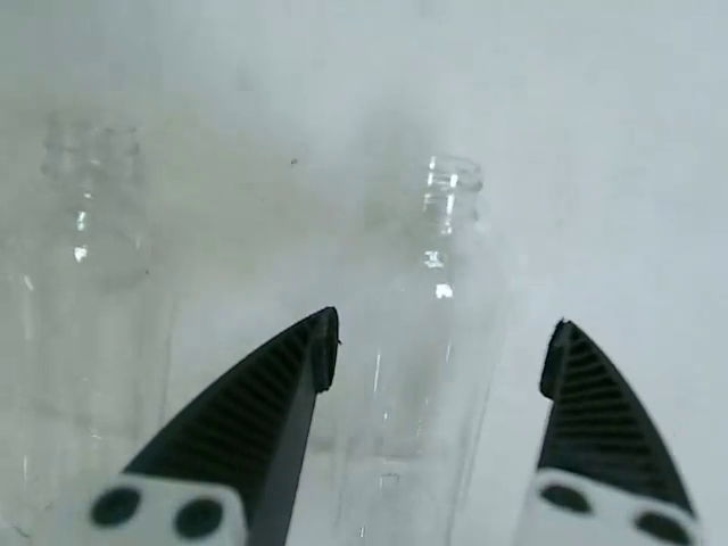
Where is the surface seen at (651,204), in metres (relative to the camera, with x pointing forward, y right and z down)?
(0.148, 0.080, -0.020)

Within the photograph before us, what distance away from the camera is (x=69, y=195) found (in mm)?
148

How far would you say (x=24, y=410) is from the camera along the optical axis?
174 millimetres

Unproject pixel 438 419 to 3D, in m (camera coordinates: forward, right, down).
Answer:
(0.175, 0.023, 0.050)

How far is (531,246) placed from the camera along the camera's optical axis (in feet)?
0.50

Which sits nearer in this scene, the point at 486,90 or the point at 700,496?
the point at 486,90

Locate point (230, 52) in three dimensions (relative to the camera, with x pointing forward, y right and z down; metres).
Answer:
(0.135, -0.037, -0.058)

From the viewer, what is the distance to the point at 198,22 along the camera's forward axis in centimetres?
13.2

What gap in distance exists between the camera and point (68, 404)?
0.17 meters

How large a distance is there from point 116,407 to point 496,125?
151 millimetres

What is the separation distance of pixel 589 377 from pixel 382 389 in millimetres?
79

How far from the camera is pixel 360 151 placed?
0.14 meters

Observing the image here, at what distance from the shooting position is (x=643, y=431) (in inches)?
3.60

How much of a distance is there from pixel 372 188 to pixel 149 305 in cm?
7.9

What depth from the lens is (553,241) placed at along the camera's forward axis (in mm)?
152

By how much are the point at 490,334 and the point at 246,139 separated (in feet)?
0.31

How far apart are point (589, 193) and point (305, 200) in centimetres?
8.2

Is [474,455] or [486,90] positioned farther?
[474,455]

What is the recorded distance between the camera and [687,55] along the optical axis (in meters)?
0.14

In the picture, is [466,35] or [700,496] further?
[700,496]

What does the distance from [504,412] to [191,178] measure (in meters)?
0.12
